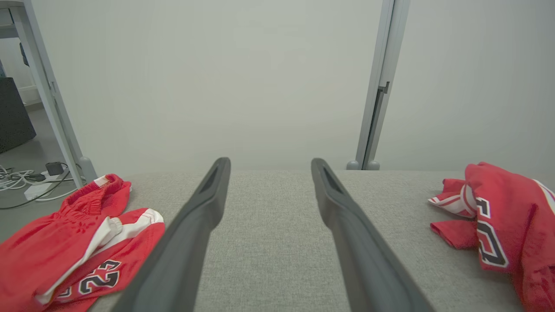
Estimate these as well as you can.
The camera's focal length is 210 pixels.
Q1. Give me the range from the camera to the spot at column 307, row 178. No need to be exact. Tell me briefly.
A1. Its depth is about 16 in.

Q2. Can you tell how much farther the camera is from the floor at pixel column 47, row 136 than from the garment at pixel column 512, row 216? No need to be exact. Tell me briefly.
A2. That's about 50 in.

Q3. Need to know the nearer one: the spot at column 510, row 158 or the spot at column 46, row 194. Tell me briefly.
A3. The spot at column 510, row 158.

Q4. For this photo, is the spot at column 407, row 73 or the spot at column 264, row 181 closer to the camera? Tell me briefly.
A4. The spot at column 264, row 181, it seems.

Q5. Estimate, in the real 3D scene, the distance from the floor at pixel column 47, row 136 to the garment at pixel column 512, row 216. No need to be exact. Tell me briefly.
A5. It comes to 89 in.

